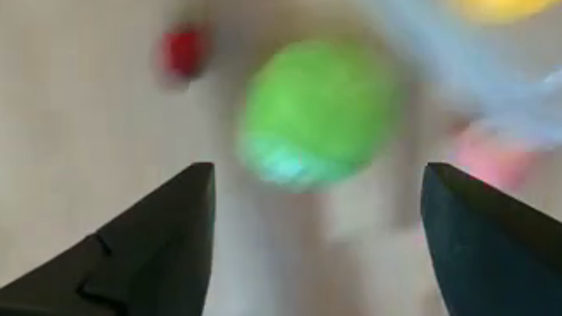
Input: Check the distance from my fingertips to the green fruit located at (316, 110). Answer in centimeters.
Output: 8 centimeters from the fingertips.
